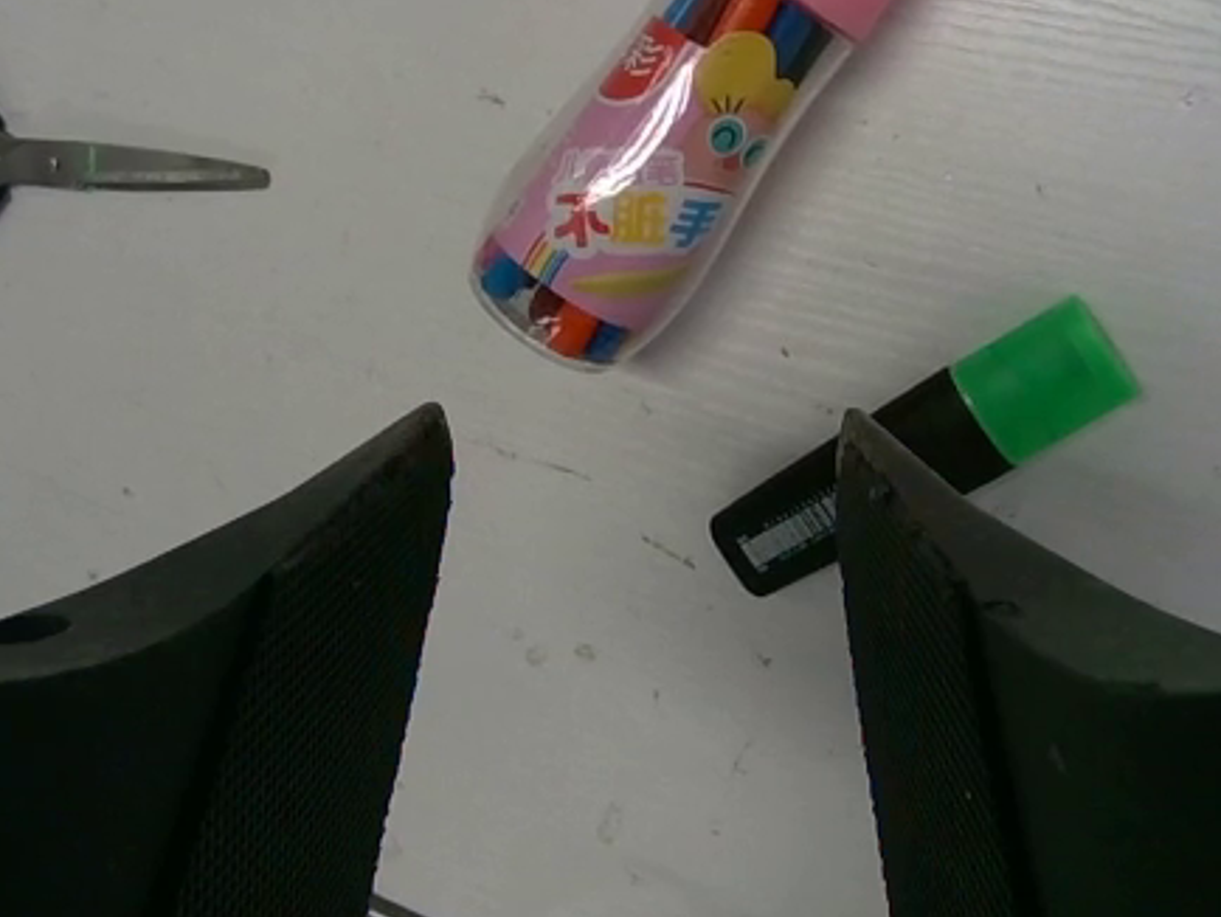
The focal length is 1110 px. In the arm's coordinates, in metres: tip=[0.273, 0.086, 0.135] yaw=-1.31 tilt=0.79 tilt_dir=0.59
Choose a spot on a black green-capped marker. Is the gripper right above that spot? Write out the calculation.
Black green-capped marker: pixel (1045, 378)
Spot straight below the gripper: (820, 307)
Gap right in the image ≈ 0.053 m
Gap up in the image ≈ -0.012 m
Image right, in the arm's axes = (cos(yaw), sin(yaw)) = (cos(-1.31), sin(-1.31)) = (0.258, -0.966)
Image up, in the arm's axes = (-sin(yaw), cos(yaw)) = (0.966, 0.258)
Move = gap right × image right + gap up × image up = 0.053 × (0.258, -0.966) + (-0.012) × (0.966, 0.258) = (0.002, -0.054) m
Target = tip + move = (0.273, 0.086) + (0.002, -0.054) = (0.275, 0.032) m
Distance to move = √(0.002² + (-0.054)²) = 0.054 m
Lined up (within 0.02 m)? 0.054 ≥ 0.02, so no
